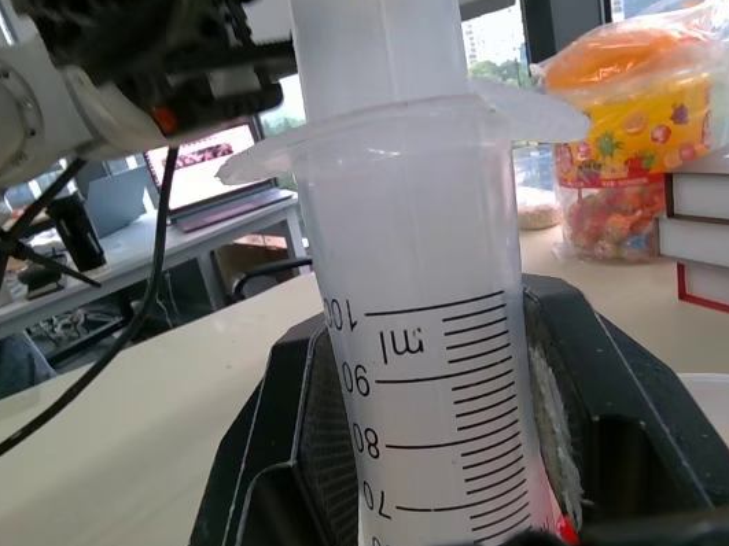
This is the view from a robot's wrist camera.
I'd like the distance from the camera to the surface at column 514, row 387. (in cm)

Its depth is about 8.1 cm.

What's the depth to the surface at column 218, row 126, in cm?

The camera is 21.3 cm from the surface at column 218, row 126.

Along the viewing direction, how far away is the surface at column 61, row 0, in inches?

Roughly 6.5 in.

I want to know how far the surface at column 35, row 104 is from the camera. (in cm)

The surface at column 35, row 104 sits about 22.4 cm away.

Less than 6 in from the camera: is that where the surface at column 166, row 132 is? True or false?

False.

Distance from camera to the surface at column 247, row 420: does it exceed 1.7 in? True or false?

True.

